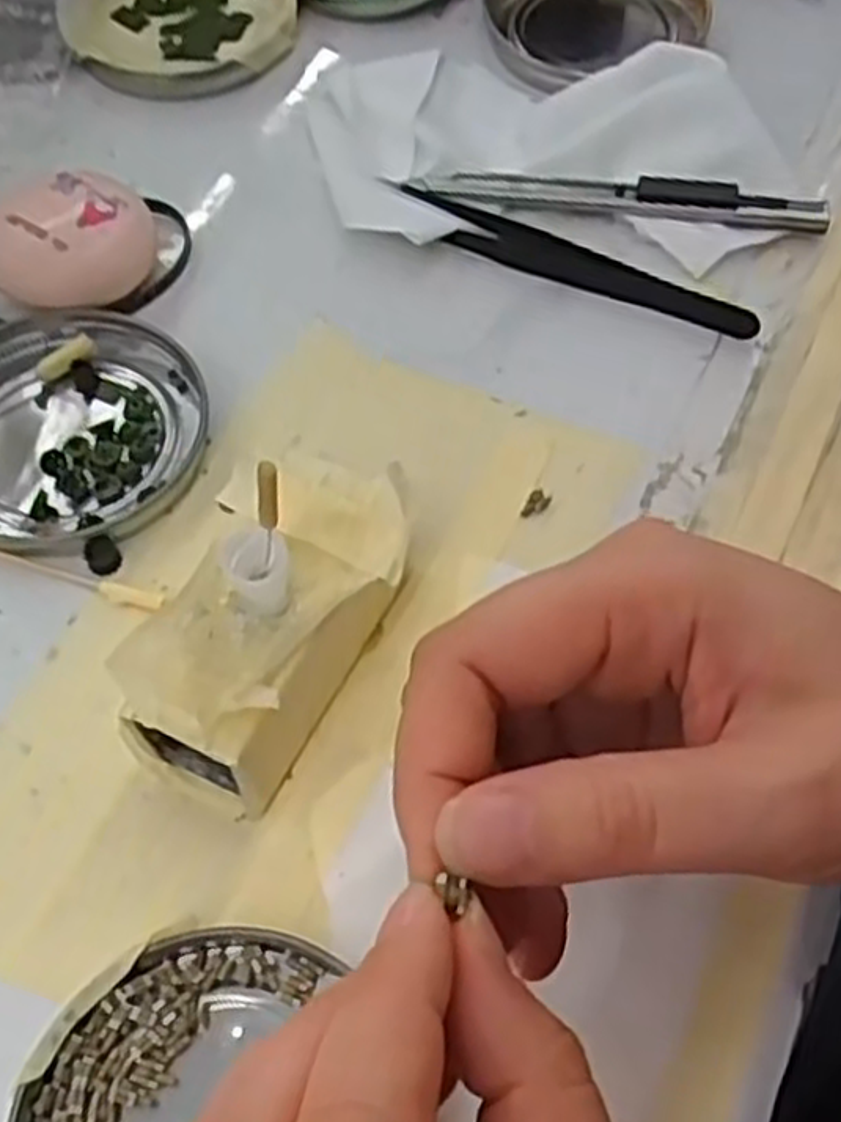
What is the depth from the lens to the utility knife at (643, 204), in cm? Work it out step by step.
Opposite edges: (406, 184), (829, 217)
Actual span across the view ≈ 13.5 cm
Apparent span = √((829 − 406)² + (217 − 184)²) = 424 px
Focal length ≈ 1090 px
Distance = focal length × actual span / apparent span = 1090 × 13.5 / 424 = 34.7 cm
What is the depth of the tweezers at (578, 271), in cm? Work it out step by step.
Opposite edges: (401, 191), (752, 312)
Actual span across the view ≈ 11.4 cm
Apparent span = √((752 − 401)² + (312 − 191)²) = 371 px
Distance = focal length × actual span / apparent span = 1090 × 11.4 / 371 = 33.5 cm
